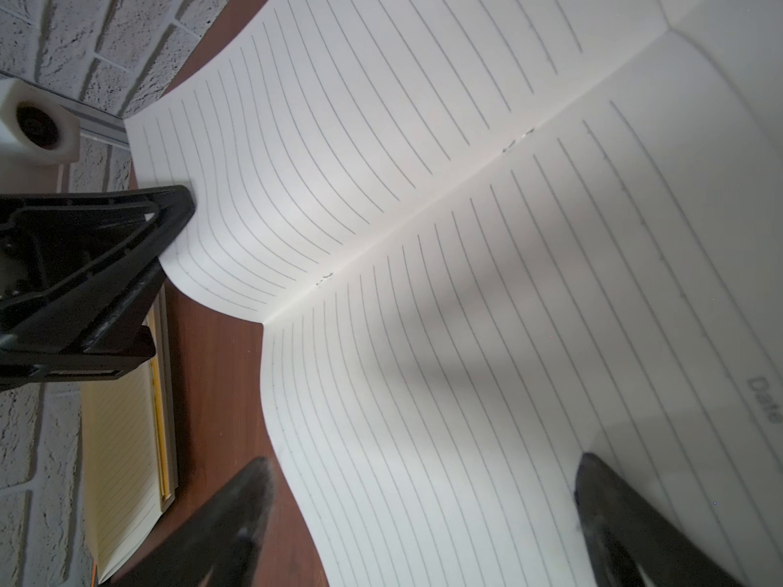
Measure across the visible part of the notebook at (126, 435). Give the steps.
Real size ≈ 7.3 cm
Opposite edges: (82, 438), (173, 433)
Apparent size = √((173 - 82)² + (438 - 433)²) = 91 px
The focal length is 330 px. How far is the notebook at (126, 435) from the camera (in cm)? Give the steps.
Distance = focal length · real size / apparent size = 330 · 7.3 / 91 = 26.5 cm
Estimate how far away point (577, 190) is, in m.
0.10
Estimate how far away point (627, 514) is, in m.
0.07
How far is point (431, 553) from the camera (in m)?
0.12
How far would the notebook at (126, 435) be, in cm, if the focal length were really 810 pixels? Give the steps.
Distance = focal length · real size / apparent size = 810 · 7.3 / 91 = 65.0 cm
